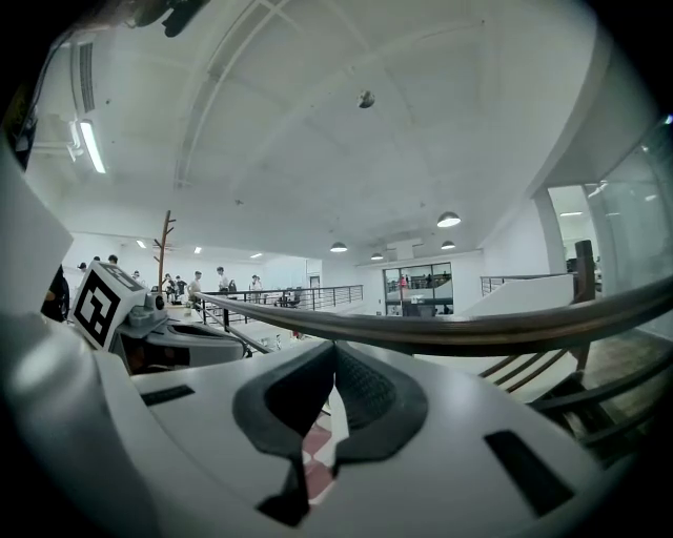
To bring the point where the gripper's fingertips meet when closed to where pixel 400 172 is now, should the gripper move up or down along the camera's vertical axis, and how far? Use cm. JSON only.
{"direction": "up", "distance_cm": 212.4}

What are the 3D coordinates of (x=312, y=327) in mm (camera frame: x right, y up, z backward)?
(-80, -204, -492)

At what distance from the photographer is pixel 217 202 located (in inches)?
129.50

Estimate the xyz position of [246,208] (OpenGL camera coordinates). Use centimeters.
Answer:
(-243.0, 150.3, -378.4)

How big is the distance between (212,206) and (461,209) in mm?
7184

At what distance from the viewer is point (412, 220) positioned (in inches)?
199.19

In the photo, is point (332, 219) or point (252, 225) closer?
point (252, 225)

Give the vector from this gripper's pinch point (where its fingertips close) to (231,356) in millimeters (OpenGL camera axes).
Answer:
(-108, -48, -34)

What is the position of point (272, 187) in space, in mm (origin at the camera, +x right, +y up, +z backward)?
(-1561, 1870, -3469)

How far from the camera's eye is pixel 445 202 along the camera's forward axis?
12.935 feet

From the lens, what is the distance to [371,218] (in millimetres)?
5079

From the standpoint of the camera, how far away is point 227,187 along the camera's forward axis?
3.154m

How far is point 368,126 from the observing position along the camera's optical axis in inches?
84.89

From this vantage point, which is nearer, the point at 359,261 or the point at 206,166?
the point at 206,166

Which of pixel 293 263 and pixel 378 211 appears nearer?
pixel 378 211

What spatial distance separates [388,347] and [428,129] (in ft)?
11.158

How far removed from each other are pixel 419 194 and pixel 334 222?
108.89 inches

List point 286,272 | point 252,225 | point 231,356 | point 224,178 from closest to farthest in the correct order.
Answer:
1. point 231,356
2. point 224,178
3. point 252,225
4. point 286,272

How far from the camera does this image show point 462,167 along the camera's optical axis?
2648 mm

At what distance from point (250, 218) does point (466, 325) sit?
4.854 metres

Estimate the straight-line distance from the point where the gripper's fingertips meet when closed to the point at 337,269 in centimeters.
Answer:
635.4

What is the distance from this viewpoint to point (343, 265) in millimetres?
6593

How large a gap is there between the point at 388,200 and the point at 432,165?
1521 mm

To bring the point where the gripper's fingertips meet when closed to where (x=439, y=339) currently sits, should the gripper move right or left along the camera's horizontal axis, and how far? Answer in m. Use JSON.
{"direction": "right", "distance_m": 0.215}

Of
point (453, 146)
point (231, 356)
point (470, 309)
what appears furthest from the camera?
point (453, 146)

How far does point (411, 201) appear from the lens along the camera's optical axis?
4088mm

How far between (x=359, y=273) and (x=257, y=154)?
5.502m
